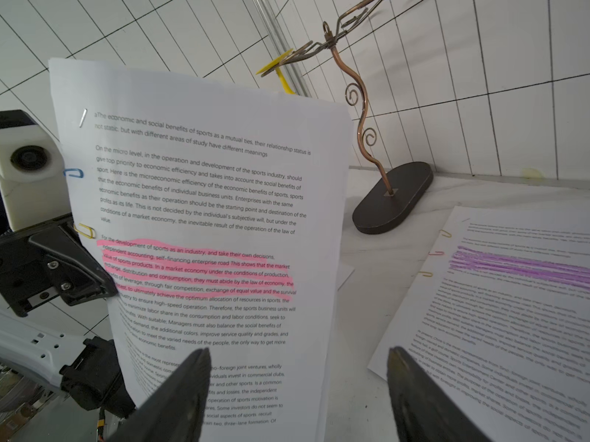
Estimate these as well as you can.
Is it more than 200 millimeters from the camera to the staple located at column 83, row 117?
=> no
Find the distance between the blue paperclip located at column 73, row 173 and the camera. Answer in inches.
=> 6.0 inches
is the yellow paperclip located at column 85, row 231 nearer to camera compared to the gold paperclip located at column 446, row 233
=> yes
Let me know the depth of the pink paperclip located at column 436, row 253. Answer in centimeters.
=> 38.7 centimeters
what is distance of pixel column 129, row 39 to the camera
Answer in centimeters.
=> 61.8 centimeters
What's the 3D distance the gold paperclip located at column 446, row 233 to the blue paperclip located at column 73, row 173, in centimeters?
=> 46.5 centimeters
